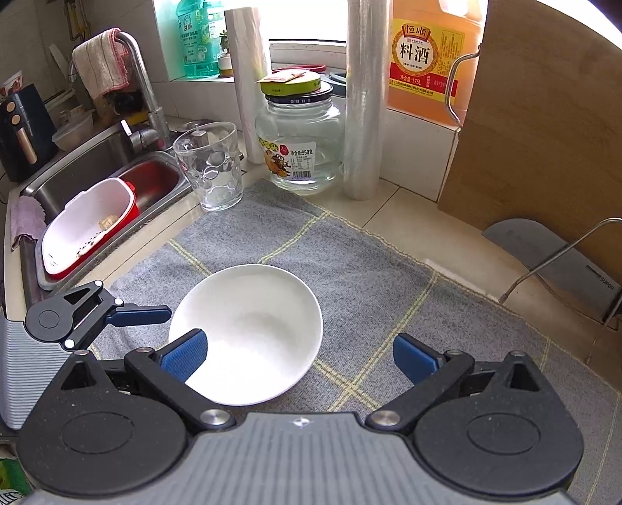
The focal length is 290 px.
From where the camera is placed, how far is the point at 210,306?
22.3cm

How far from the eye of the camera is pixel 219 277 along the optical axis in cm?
22.4

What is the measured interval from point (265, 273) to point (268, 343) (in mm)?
60

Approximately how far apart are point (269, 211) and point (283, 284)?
14.7cm

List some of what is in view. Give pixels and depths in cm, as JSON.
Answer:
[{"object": "worktop", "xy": [409, 209], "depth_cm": 34.5}]

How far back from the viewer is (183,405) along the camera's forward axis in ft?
0.187

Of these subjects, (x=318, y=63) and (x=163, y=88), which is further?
(x=163, y=88)

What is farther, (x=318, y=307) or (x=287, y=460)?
(x=318, y=307)

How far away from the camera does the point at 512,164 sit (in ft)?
0.642

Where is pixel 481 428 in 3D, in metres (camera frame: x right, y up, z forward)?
(0.037, -0.033, 0.043)

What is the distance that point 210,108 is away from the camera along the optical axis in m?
0.535

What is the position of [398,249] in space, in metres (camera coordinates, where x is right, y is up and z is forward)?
(0.105, 0.017, 0.297)

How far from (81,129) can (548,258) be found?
1102 mm

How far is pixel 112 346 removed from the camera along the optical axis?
24.0 centimetres

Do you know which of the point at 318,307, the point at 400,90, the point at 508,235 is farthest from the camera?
the point at 400,90

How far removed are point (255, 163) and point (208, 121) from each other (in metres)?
0.241

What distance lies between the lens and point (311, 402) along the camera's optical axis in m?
0.206

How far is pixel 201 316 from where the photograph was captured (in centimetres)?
21.7
